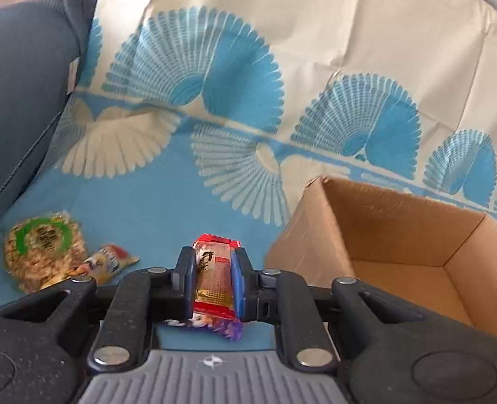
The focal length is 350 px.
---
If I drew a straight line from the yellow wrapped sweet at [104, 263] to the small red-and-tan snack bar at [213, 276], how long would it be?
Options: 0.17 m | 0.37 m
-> 0.17 m
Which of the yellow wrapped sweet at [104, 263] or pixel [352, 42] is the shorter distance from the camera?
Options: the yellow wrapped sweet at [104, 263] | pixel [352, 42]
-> the yellow wrapped sweet at [104, 263]
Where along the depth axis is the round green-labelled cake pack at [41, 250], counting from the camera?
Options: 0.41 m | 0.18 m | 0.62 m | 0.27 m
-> 0.27 m
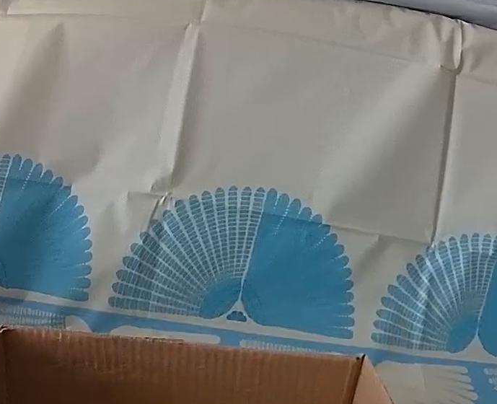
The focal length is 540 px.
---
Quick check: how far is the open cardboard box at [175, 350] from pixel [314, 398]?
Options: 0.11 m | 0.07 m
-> 0.11 m
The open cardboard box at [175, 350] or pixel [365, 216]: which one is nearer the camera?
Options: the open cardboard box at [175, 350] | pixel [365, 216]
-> the open cardboard box at [175, 350]
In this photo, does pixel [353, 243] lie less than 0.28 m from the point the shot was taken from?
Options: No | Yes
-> No
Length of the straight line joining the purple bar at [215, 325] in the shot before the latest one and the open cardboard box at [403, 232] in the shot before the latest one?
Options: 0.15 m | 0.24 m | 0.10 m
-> 0.24 m
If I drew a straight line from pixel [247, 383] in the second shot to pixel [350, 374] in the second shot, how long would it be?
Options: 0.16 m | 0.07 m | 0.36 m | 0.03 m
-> 0.07 m
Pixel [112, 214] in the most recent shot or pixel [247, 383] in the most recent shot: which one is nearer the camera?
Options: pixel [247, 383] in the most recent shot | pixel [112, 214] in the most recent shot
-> pixel [247, 383] in the most recent shot
